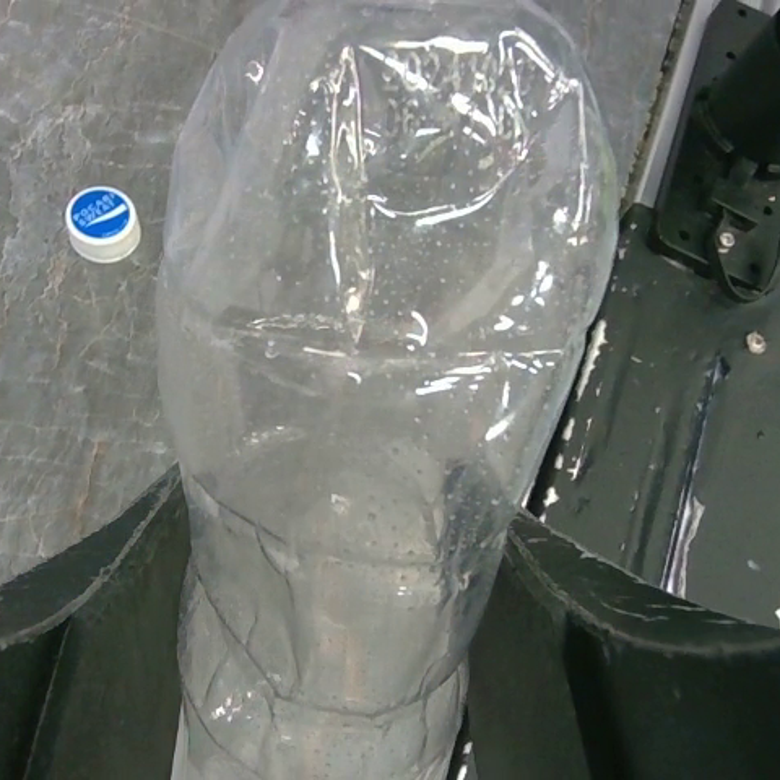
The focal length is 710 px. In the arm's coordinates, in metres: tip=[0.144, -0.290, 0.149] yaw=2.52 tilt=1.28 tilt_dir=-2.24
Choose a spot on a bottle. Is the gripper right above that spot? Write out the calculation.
Bottle: at (390, 223)
Spot straight below the gripper: (328, 479)
Error right in the image: about 0.000 m
Error up in the image: about 0.020 m
Image right, in the arm's axes = (cos(yaw), sin(yaw)) = (cos(2.52), sin(2.52)) = (-0.813, 0.582)
Image up, in the arm's axes = (-sin(yaw), cos(yaw)) = (-0.582, -0.813)
Move = error right * image right + error up * image up = 0.000 * (-0.813, 0.582) + 0.020 * (-0.582, -0.813) = (-0.012, -0.016) m
Target = tip + move = (0.144, -0.290) + (-0.012, -0.016) = (0.132, -0.306) m
Length of the move = sqrt((-0.012)^2 + (-0.016)^2) = 0.02000 m
Lined up (within 0.02 m)? 0.02000 >= 0.02, so no
